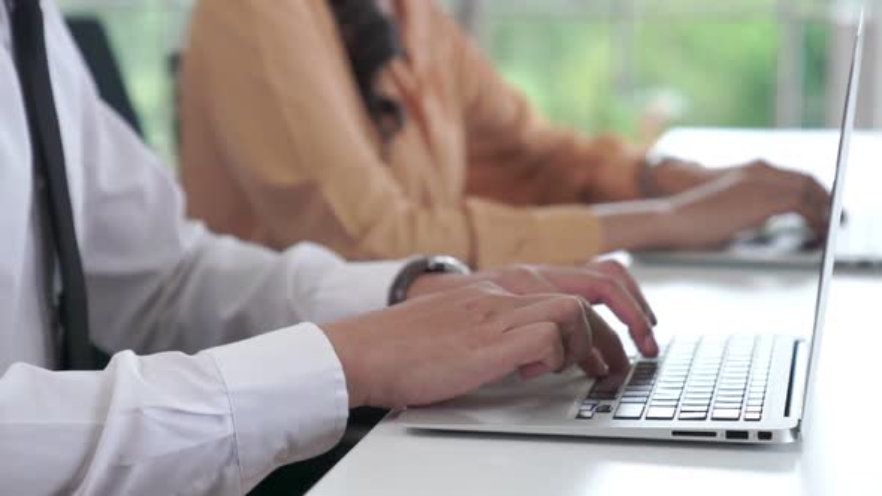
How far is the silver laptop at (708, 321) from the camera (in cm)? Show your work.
Opposite edges: (398, 421), (864, 17)
Physical size: about 36.5 cm
Apparent size = sqrt((864 - 398)^2 + (421 - 17)^2) = 617 px
Focal length: about 1810 px
Depth = focal length * physical size / apparent size = 1810 * 36.5 / 617 = 107.1 cm
